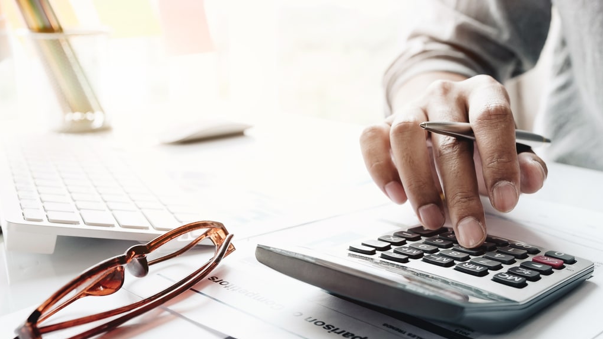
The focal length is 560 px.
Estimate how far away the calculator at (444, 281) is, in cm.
30.6
